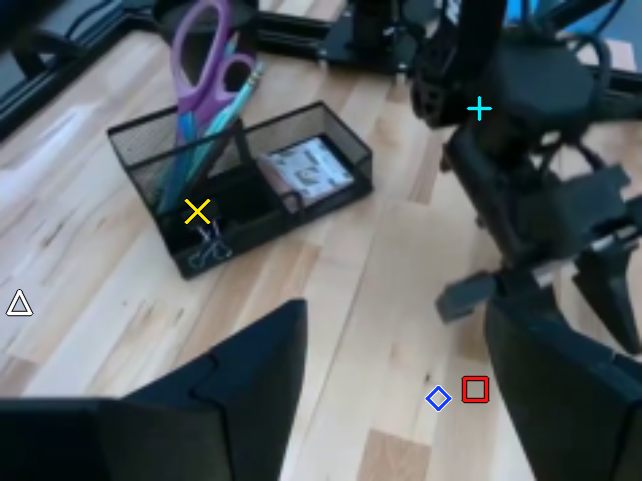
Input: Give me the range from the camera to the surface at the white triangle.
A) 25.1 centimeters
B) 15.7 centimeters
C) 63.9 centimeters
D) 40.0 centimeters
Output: D) 40.0 centimeters
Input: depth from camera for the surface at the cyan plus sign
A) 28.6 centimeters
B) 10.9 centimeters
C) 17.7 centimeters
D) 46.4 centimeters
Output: A) 28.6 centimeters
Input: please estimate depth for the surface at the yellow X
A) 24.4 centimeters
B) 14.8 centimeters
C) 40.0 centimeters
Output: C) 40.0 centimeters
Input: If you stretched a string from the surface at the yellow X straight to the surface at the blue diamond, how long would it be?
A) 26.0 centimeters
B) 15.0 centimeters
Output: A) 26.0 centimeters
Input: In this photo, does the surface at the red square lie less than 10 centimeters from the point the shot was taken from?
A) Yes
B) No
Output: B) No
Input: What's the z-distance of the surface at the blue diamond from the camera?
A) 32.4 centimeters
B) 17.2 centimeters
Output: A) 32.4 centimeters
